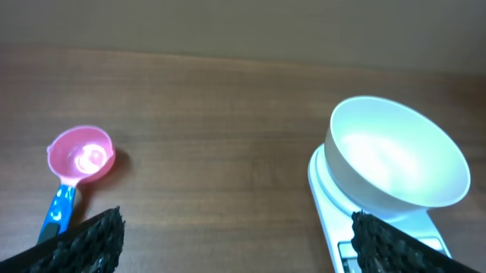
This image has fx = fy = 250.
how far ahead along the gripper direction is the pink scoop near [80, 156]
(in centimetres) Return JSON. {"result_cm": 21.4}
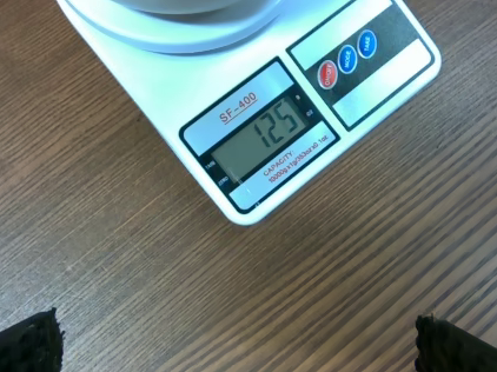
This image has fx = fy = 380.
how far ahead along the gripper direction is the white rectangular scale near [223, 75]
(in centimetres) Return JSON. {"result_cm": 13.6}
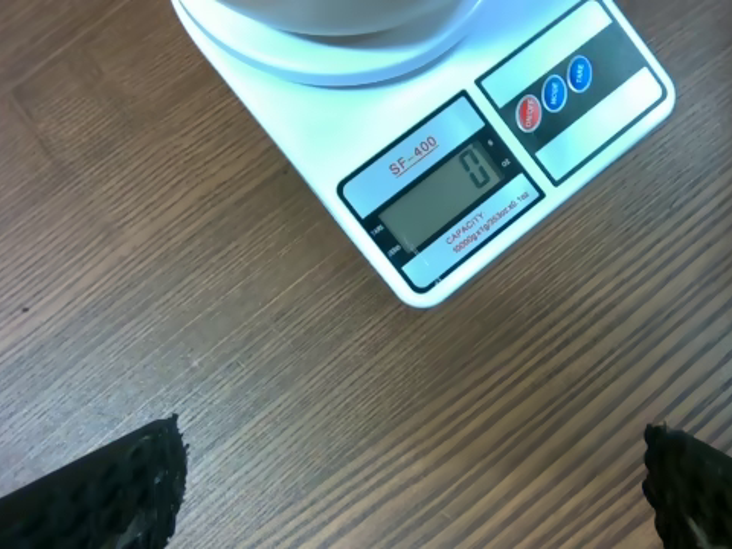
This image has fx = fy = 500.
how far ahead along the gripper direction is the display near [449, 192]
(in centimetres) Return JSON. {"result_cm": 12.5}
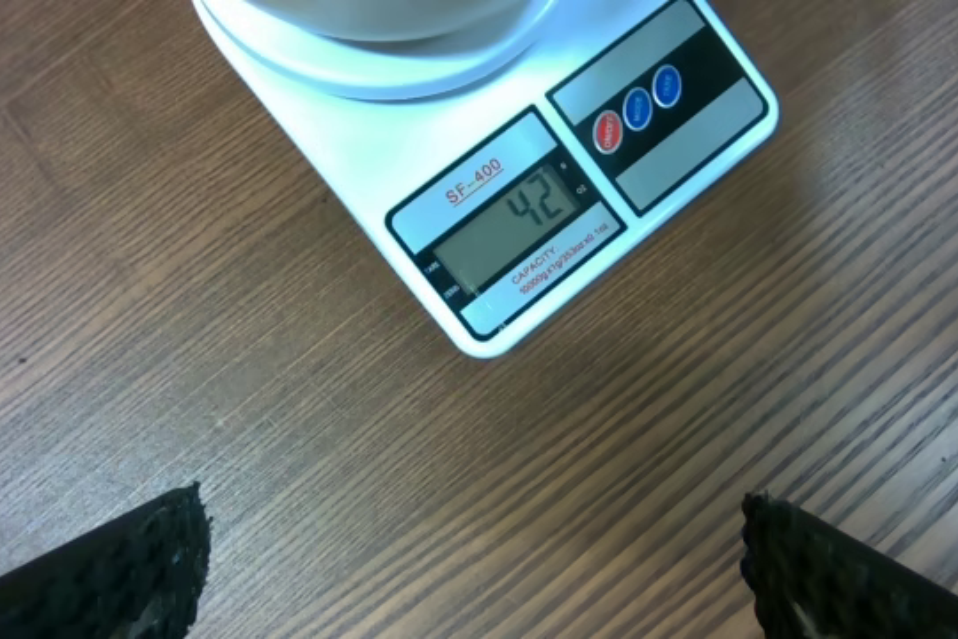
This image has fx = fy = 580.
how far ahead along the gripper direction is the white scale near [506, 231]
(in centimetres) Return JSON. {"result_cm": 12.3}
